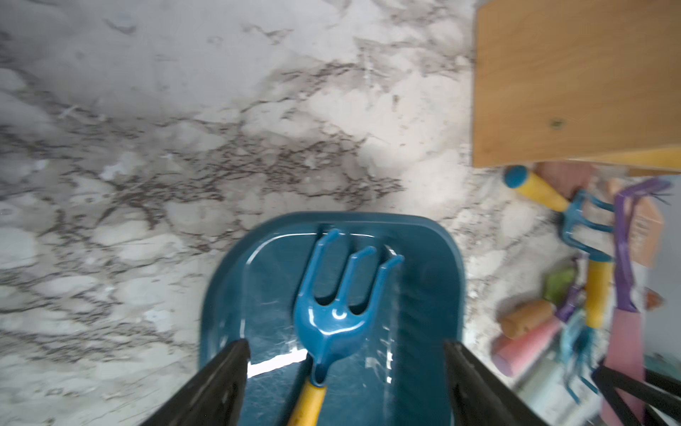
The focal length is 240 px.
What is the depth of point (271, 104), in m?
0.173
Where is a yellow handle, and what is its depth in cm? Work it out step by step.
Position in the image: (599, 276)
Opposite edges: (592, 327), (601, 262)
Apparent span = sqrt((601 - 592)^2 + (327 - 262)^2) = 66 px
Actual span ≈ 9.0 cm
Depth = focal length * actual span / apparent span = 240 * 9.0 / 66 = 32.7 cm
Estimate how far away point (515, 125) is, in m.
0.214
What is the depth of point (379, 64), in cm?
20.4
